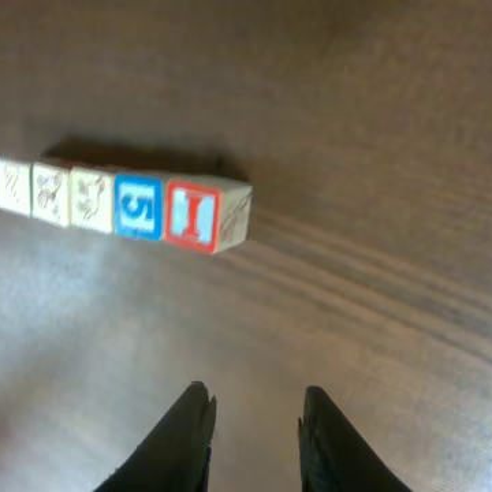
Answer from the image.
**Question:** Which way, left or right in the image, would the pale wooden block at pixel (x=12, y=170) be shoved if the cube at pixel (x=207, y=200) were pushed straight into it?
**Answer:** left

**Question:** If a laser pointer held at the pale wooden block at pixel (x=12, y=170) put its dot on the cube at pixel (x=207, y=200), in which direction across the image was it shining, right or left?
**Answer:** right

